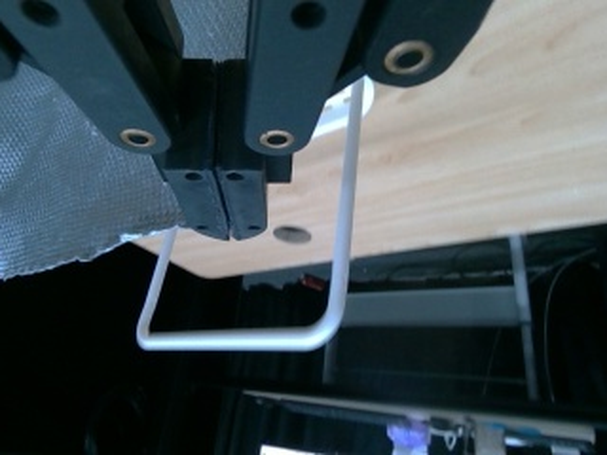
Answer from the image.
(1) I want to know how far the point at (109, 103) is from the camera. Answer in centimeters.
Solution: 6.0 cm
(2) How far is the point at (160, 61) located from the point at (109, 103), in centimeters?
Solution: 1.4 cm
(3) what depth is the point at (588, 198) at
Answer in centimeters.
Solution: 38.0 cm
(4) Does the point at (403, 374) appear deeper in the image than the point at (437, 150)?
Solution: Yes
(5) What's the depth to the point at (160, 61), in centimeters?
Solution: 6.9 cm
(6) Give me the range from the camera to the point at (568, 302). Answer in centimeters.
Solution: 172.5 cm
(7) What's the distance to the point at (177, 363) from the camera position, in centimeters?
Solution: 141.2 cm
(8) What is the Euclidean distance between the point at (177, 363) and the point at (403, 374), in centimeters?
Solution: 104.3 cm
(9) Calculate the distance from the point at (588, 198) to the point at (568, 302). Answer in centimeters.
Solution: 160.6 cm
